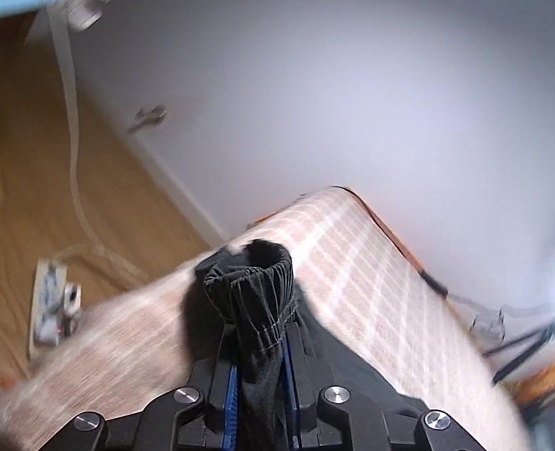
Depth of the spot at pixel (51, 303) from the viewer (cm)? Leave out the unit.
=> 38.6
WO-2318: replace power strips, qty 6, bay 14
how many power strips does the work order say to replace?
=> The work order says to replace 6 power strips.
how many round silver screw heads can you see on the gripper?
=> four
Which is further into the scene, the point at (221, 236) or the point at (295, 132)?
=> point at (221, 236)
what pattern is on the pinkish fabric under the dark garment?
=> It has a checked pattern of pale crossing lines.
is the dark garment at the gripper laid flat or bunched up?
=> bunched up
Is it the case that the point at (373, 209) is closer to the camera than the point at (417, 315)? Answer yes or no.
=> No
